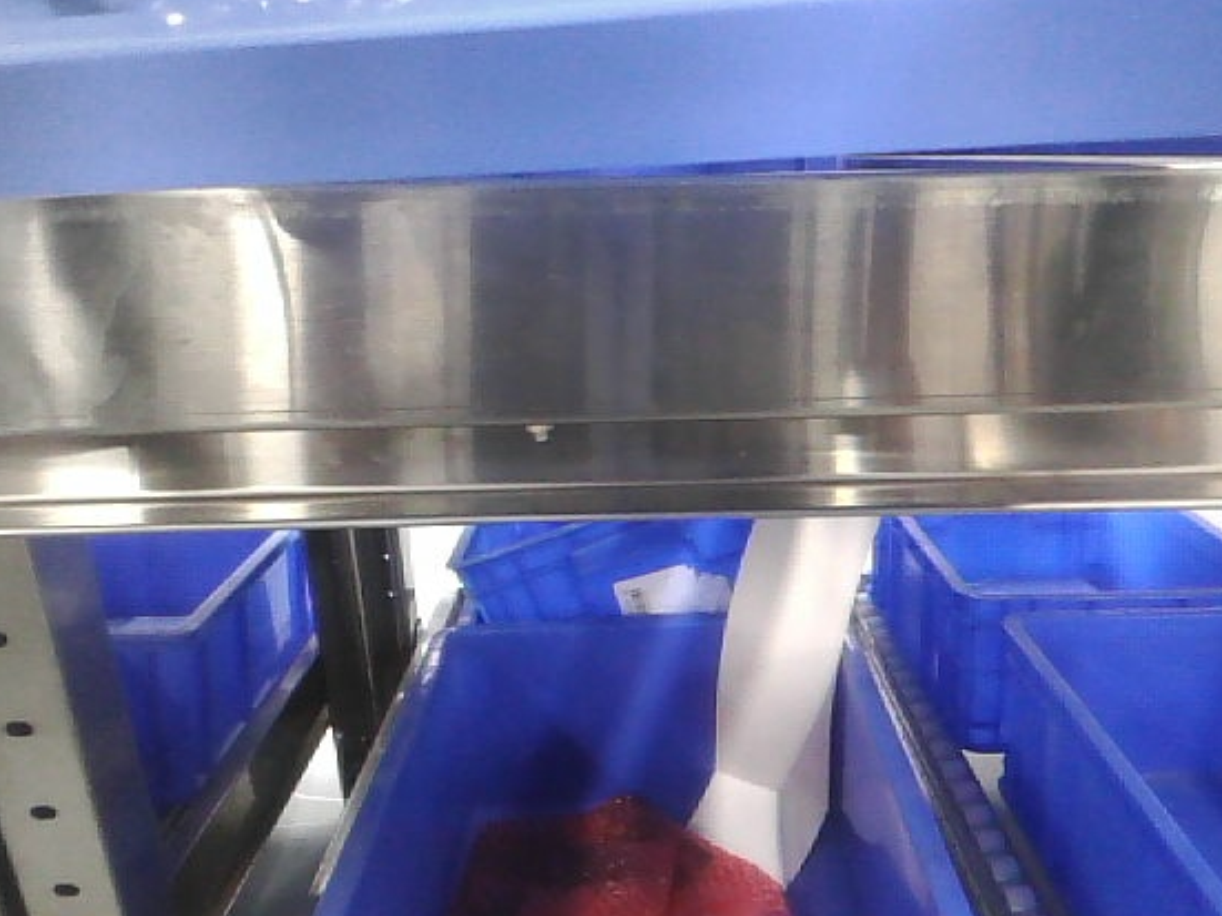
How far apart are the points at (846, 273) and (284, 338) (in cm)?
15.9
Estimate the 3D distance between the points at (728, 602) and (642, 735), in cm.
13.8
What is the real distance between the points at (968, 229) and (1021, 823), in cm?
74.5
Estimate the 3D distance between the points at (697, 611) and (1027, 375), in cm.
67.5
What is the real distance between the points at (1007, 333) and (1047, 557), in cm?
115.5
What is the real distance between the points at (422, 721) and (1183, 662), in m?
0.65
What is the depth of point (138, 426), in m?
0.31
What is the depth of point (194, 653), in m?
0.95
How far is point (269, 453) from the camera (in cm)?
34.7
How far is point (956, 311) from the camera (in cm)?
30.9
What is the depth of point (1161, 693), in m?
0.97
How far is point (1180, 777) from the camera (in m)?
0.97
